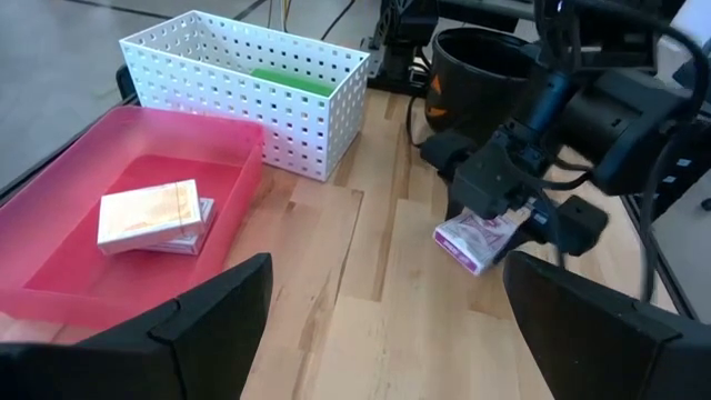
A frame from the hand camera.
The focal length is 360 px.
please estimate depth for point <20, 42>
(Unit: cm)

244 cm

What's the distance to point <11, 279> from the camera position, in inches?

13 in

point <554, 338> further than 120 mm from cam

No

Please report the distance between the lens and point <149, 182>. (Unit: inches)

17 in

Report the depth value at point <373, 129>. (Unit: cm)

58 cm

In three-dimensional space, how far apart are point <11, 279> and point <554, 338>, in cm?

43 cm

